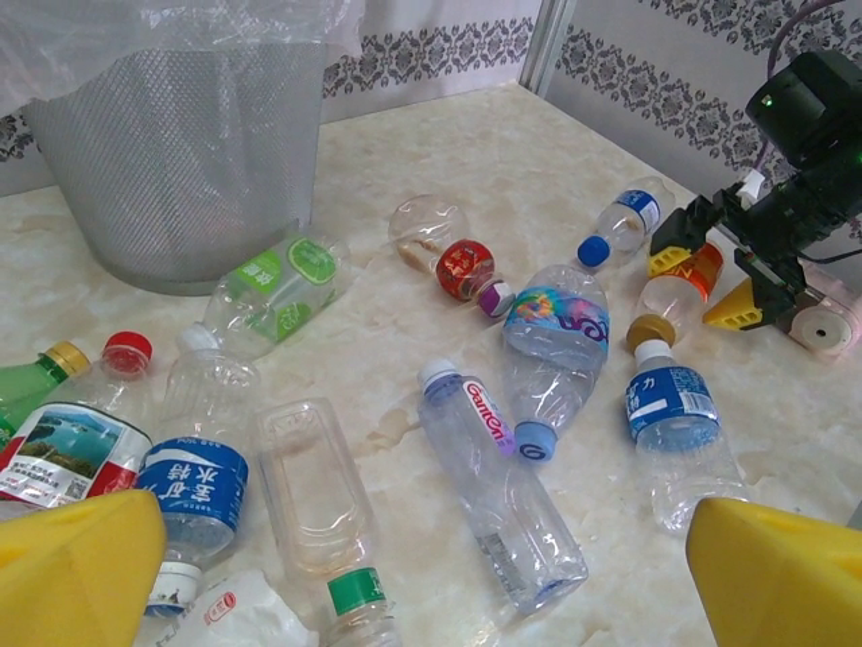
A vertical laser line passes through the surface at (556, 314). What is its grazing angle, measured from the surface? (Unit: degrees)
85
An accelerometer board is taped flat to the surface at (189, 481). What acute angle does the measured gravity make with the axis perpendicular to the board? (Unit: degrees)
12
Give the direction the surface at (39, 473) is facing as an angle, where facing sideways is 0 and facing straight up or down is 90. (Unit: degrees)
45
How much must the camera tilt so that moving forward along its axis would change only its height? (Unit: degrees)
43
